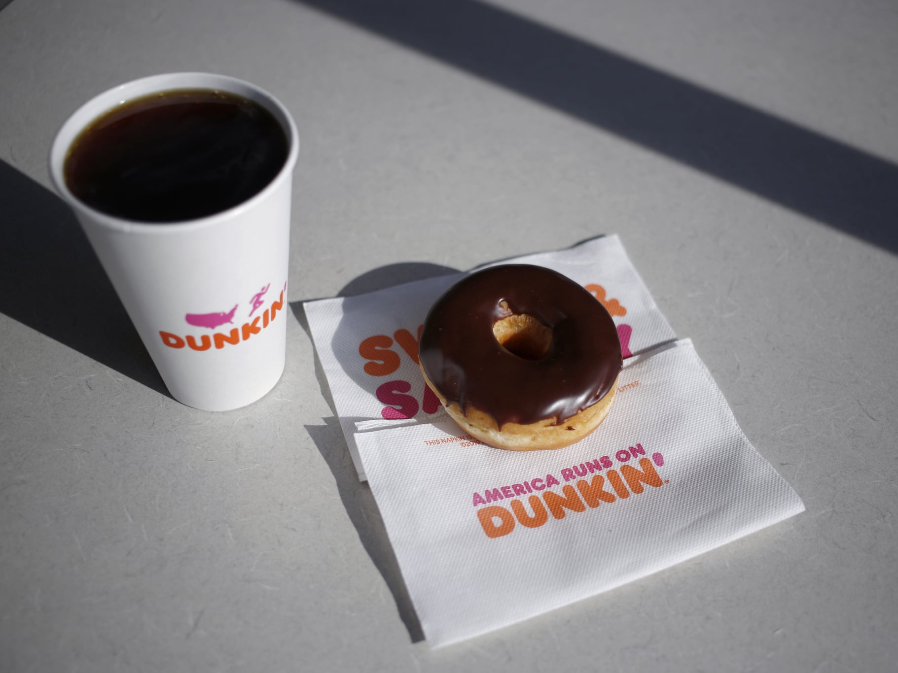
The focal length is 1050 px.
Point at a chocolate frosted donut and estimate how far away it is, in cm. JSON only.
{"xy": [520, 357], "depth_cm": 43.2}
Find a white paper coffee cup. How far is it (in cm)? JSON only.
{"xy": [198, 266], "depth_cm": 36.4}
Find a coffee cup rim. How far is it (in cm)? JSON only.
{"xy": [155, 88], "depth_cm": 38.8}
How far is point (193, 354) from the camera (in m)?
0.40
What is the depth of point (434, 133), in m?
0.57
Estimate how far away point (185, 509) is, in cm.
41.0
